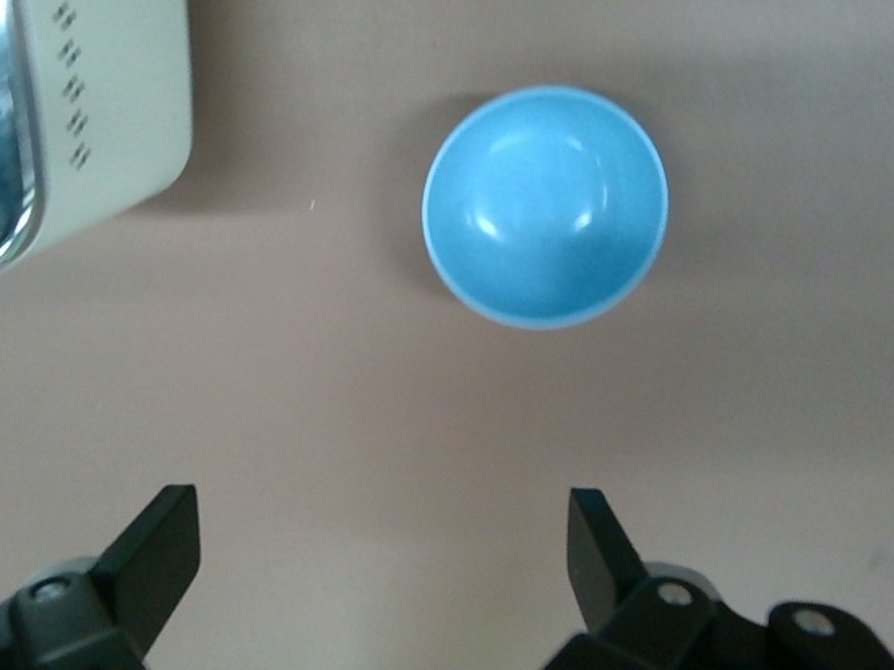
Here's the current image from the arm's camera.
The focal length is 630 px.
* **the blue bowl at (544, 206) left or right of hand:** right
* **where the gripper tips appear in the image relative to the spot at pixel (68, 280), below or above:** below
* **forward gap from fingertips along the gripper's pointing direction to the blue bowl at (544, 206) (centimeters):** 23.1
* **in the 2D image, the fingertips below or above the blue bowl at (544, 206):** below
